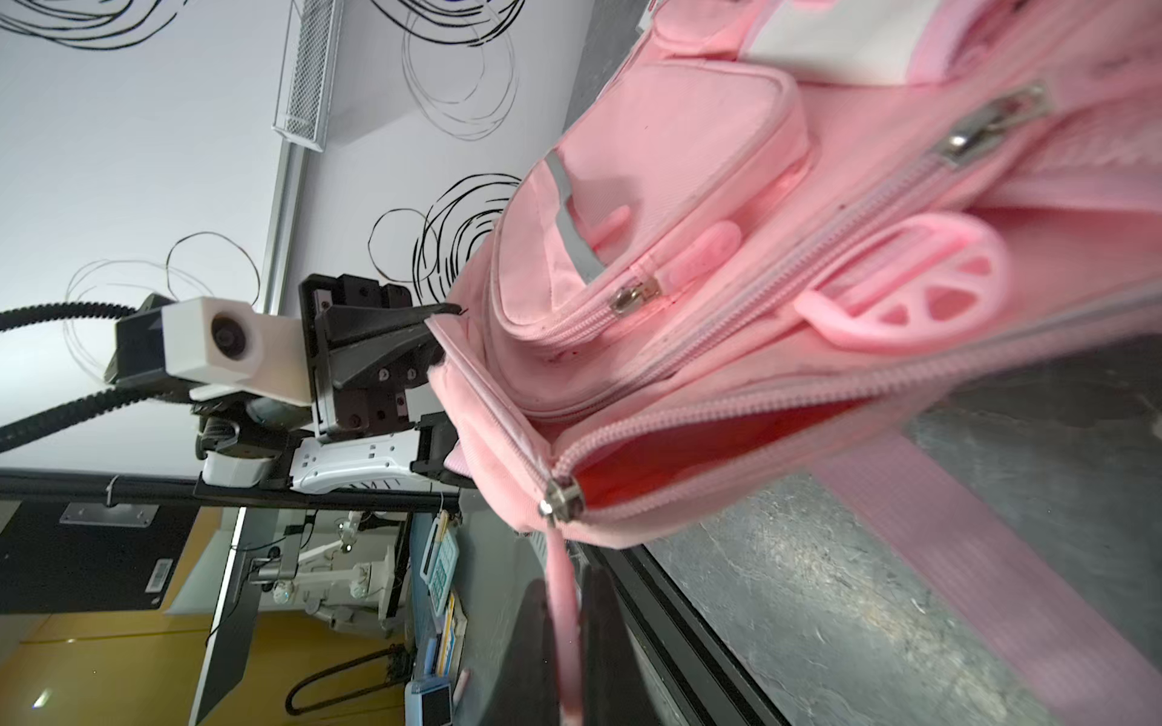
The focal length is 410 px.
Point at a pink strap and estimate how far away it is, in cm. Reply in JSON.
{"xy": [897, 495], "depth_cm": 18.9}
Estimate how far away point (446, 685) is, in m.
0.66
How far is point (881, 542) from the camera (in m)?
0.19
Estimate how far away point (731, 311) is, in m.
0.12
